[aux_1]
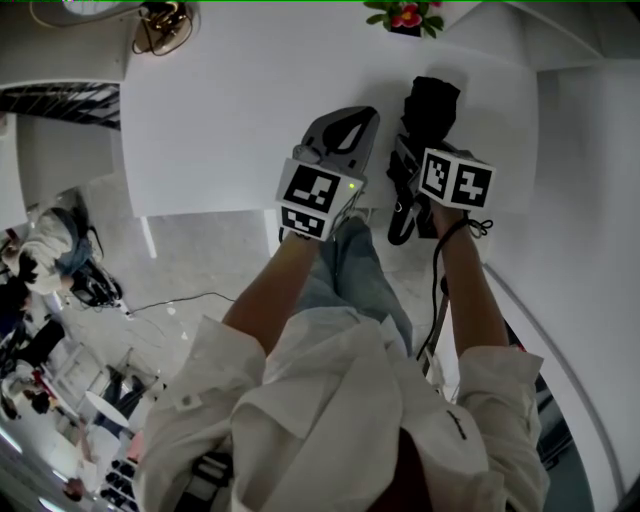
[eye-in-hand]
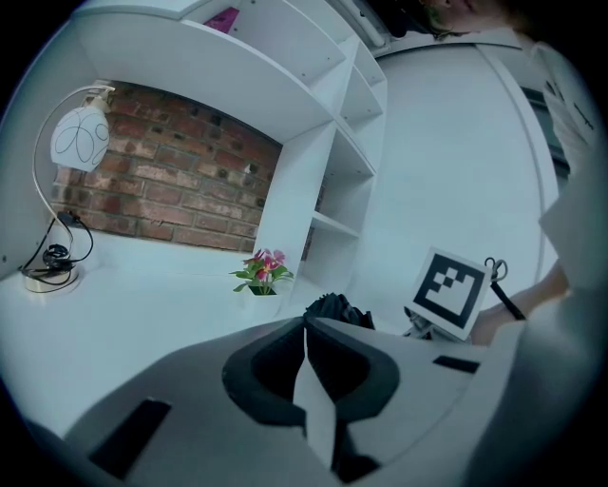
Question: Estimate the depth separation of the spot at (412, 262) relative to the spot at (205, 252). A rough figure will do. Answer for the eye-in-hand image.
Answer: That's about 4in.

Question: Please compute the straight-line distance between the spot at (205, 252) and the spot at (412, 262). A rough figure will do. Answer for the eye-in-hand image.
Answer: The distance is about 30in.

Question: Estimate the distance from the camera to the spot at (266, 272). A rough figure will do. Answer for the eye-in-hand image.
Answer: About 11in from the camera.

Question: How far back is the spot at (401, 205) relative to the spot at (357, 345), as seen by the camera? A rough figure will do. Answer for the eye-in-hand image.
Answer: The spot at (401, 205) is farther by 20in.

